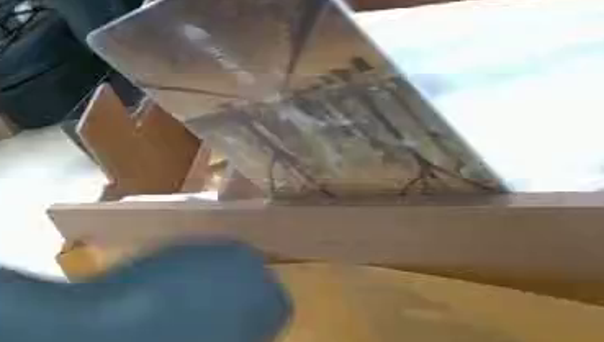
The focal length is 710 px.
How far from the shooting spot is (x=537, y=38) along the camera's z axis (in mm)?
147

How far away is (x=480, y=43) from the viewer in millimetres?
155

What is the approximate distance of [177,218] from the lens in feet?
0.556

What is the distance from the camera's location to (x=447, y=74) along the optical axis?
0.527ft

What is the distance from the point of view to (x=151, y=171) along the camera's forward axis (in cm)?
25.5

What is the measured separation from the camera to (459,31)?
6.22 inches

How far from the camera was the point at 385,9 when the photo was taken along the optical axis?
0.610 feet
